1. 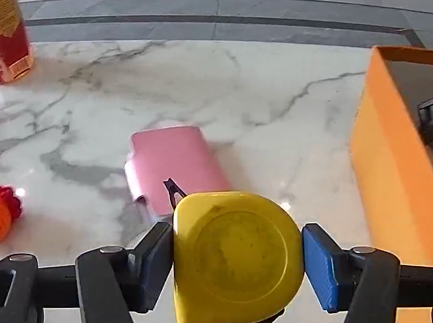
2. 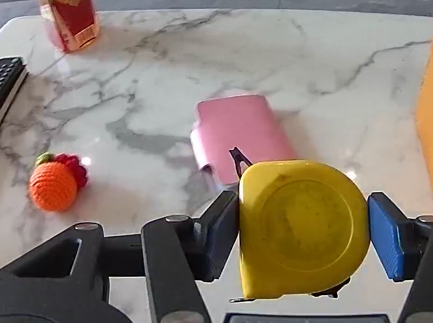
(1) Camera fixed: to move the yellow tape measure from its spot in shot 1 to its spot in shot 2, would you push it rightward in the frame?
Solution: yes
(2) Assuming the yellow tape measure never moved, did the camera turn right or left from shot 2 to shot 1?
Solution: right
